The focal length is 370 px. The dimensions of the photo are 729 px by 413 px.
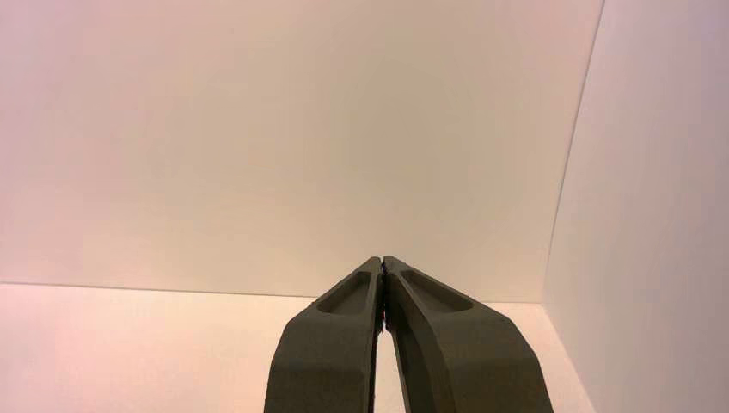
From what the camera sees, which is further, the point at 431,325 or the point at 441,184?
the point at 441,184

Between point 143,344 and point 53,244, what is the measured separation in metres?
0.238

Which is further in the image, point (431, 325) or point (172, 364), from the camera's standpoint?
point (172, 364)

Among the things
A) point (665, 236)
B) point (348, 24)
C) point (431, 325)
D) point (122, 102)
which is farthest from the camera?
point (122, 102)

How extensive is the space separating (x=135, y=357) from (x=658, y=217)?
65.0 centimetres

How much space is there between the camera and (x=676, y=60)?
32.8 cm

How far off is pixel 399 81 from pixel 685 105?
28.3 cm

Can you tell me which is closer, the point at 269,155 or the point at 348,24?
the point at 348,24

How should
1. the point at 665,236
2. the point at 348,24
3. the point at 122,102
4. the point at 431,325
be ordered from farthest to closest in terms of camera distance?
the point at 122,102 → the point at 348,24 → the point at 665,236 → the point at 431,325

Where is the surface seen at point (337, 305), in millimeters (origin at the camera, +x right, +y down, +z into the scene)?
(-6, 26, 93)

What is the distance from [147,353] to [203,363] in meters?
0.087

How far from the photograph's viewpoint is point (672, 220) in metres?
0.335

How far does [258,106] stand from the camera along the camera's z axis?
18.89 inches

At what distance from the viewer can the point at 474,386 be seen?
0.069 metres

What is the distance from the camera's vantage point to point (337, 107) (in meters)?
0.473

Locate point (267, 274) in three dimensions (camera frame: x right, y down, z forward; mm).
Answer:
(-150, 110, 579)

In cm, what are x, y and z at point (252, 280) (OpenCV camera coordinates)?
(-17.7, 12.1, 58.5)

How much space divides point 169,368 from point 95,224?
0.260 m

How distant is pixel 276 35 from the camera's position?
0.445 metres

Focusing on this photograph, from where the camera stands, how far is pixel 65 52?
1.544 ft

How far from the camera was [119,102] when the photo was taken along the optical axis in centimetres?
49.0

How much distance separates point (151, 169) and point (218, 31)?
0.724ft

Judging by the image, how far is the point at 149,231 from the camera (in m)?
0.564
